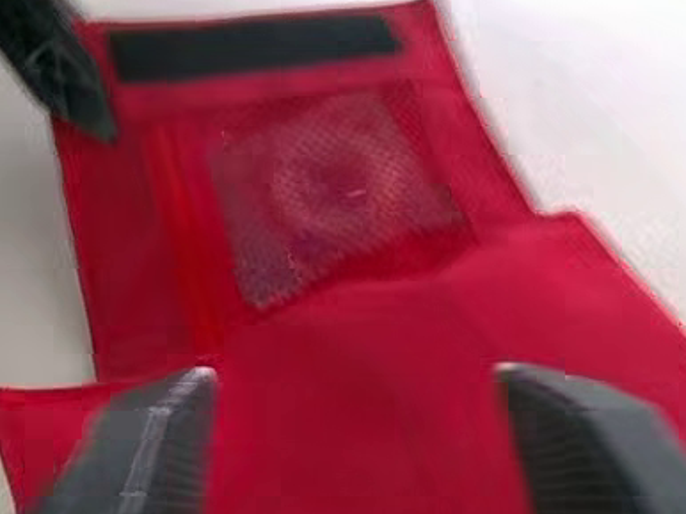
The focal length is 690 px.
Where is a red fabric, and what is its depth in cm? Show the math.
Position in the image: (247, 192)
Opposite edges: (68, 209), (483, 129)
Apparent span = sqrt((483 - 68)**2 + (209 - 129)**2) = 423 px
Physical span ~ 18.7 cm
Distance = focal length * physical span / apparent span = 690 * 18.7 / 423 = 30.5 cm
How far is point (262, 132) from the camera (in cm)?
29.6
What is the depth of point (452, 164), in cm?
29.4
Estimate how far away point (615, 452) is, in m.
0.069
